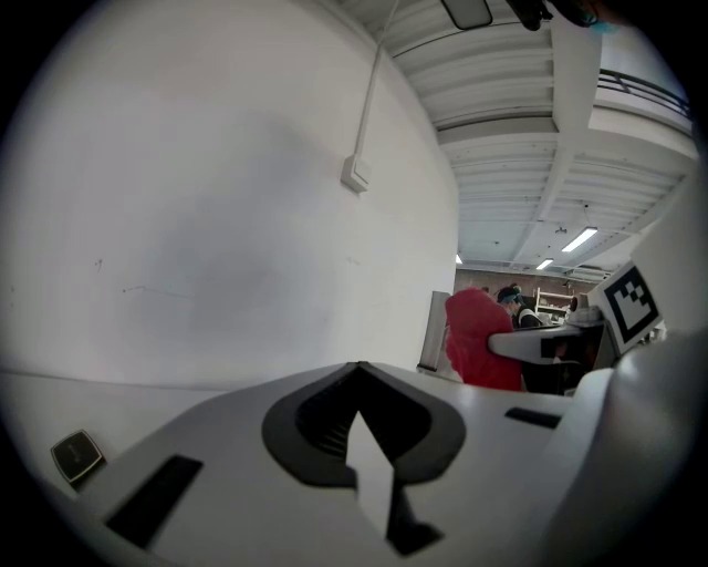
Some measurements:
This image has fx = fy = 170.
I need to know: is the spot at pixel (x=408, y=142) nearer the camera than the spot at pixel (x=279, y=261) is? Nope.
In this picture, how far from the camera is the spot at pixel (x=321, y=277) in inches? Approx. 17.0 in.
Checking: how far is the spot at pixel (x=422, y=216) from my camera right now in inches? Approx. 35.1 in.
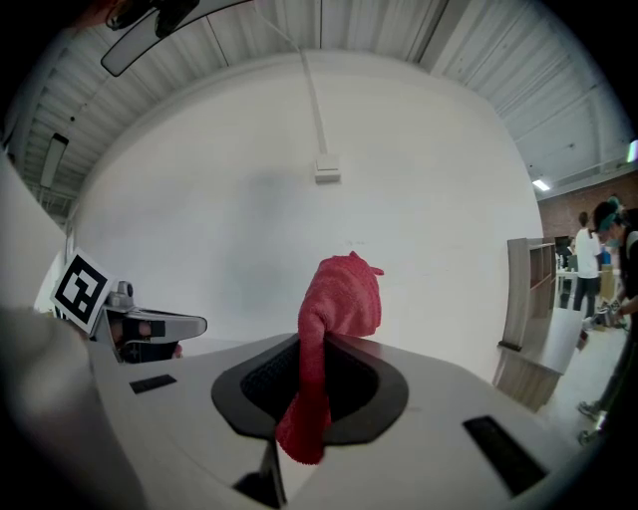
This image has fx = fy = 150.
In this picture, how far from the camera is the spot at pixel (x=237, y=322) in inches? Approx. 18.2 in.
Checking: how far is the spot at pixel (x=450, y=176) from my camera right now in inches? Approx. 18.9 in.
